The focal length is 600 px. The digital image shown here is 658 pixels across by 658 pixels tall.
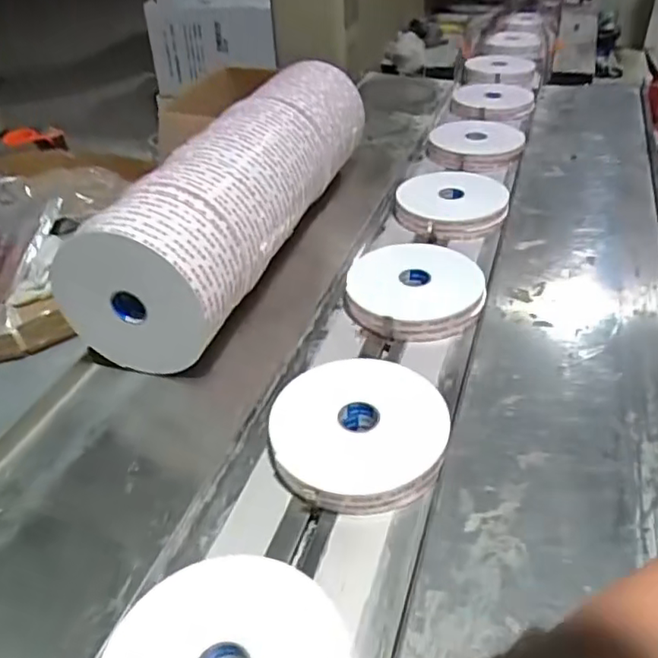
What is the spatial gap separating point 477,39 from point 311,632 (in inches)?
65.21

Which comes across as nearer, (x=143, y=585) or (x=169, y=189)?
(x=143, y=585)

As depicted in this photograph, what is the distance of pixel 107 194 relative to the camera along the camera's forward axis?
1.321 meters

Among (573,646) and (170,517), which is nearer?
(573,646)

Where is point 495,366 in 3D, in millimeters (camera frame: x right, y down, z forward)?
(175, 39, 634)

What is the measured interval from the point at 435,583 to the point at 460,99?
108.5cm

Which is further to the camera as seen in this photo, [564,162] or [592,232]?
[564,162]

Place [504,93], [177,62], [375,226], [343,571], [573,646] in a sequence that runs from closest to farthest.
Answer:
1. [573,646]
2. [343,571]
3. [375,226]
4. [504,93]
5. [177,62]

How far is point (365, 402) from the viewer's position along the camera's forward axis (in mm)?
601

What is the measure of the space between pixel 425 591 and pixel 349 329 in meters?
0.348

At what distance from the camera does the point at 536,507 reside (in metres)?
0.509

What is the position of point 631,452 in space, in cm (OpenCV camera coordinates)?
(28.0, 11.4, 55.8)

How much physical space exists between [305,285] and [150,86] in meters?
2.195

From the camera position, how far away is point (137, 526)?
1.676 feet

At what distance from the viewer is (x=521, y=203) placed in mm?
918

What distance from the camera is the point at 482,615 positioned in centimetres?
44.0

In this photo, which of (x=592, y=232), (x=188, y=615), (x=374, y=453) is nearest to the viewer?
(x=188, y=615)

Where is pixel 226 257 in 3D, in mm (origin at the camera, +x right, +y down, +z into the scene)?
(-106, -73, 622)

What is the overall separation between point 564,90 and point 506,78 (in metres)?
0.129

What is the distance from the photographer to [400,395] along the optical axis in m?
0.607

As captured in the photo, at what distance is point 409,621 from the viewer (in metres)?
0.441

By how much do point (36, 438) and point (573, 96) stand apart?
1.241 metres

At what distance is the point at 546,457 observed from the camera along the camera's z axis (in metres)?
0.548
